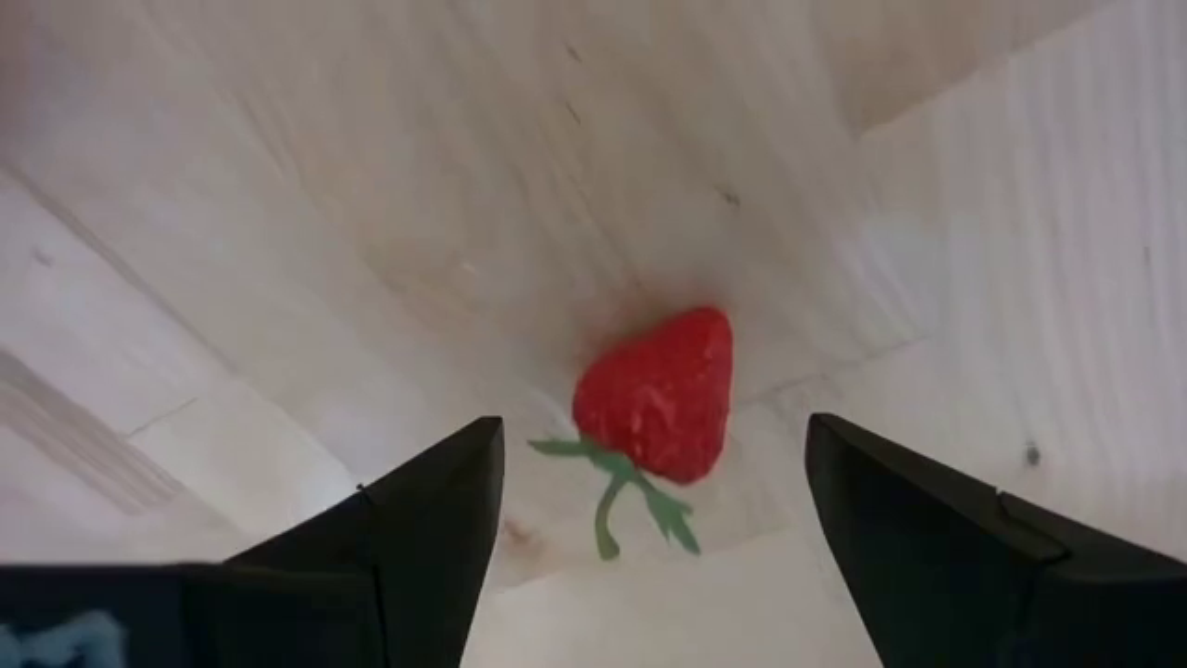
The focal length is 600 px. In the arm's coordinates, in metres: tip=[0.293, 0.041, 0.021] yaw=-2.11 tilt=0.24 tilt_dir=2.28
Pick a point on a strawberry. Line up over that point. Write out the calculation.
Strawberry: at (653, 388)
Spot straight below the gripper: (653, 424)
Error right in the picture ~ -0.001 m
Error up in the picture ~ 0.005 m
Picture right, in the arm's axes = (cos(yaw), sin(yaw)) = (cos(-2.11), sin(-2.11)) = (-0.513, -0.858)
Picture up, in the arm's axes = (-sin(yaw), cos(yaw)) = (0.858, -0.513)
Move = error right * picture right + error up * picture up = -0.001 * (-0.513, -0.858) + 0.005 * (0.858, -0.513) = (0.005, -0.002) m
Goal = tip + move = (0.293, 0.041) + (0.005, -0.002) = (0.298, 0.039) m
Length of the move = sqrt(0.005**2 + (-0.002)**2) = 0.005 m
Lined up before moving (within 0.02 m)? 0.005 < 0.02, so yes
